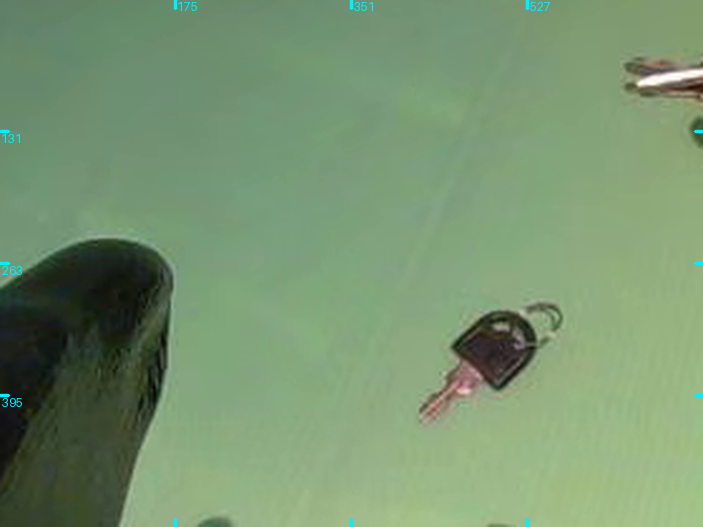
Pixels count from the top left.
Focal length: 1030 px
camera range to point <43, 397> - 71mm.
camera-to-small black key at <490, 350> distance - 299mm.
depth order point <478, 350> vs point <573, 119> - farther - Point <573, 119>.
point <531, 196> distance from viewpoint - 331mm.
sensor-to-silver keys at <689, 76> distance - 348mm.
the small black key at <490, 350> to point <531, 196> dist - 60mm.
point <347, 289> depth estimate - 317mm.
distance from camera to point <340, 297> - 316mm.
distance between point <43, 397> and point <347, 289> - 247mm.
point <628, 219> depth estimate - 322mm.
